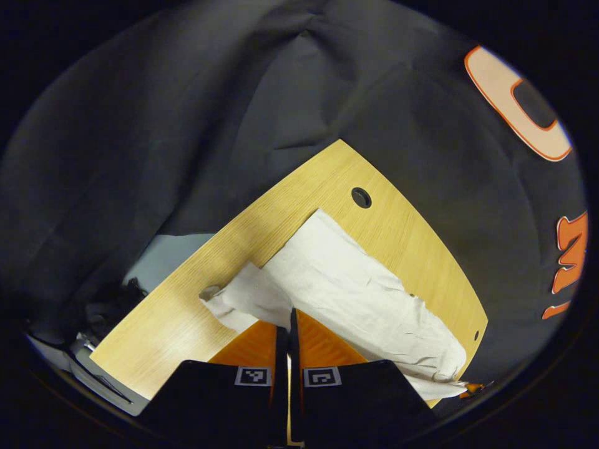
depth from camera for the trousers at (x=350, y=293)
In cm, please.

That's 28.9 cm.

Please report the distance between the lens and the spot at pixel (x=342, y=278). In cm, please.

Close to 29.0 cm.

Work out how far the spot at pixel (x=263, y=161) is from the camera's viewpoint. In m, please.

0.454 m from the camera.

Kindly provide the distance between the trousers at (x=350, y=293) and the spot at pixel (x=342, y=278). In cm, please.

Just about 3.2 cm.

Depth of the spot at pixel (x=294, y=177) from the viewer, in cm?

Its depth is about 35.8 cm.

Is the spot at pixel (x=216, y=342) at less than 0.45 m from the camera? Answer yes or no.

Yes.

